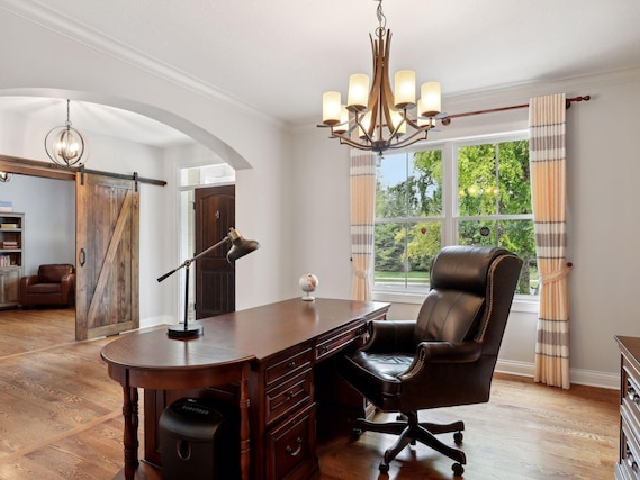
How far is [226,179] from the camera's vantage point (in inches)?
220

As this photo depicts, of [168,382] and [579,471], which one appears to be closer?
[168,382]

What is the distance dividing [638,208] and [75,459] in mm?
4405

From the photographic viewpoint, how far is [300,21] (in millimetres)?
2553

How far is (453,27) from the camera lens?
105 inches

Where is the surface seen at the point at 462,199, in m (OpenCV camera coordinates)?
(1.43, -0.41, 4.05)

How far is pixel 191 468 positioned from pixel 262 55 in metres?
2.73

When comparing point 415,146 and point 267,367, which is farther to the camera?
point 415,146

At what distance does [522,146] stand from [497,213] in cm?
65

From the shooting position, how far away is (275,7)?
7.85 feet

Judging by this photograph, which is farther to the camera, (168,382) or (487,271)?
(487,271)

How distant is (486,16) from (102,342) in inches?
203

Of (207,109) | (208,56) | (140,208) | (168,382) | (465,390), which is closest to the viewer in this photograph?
(168,382)

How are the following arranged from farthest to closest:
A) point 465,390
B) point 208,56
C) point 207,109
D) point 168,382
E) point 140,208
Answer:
point 140,208
point 207,109
point 208,56
point 465,390
point 168,382

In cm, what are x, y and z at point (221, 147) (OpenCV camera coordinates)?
(-100, -93, 400)

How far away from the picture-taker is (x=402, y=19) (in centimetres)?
255

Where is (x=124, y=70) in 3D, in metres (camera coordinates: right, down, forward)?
(-1.42, -1.23, 2.88)

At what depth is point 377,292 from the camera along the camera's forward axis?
4362mm

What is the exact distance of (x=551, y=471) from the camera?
7.14ft

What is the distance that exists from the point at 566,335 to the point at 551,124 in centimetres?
181

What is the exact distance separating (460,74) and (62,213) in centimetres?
813

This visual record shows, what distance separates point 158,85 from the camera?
3135 mm

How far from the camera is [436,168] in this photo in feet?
13.6
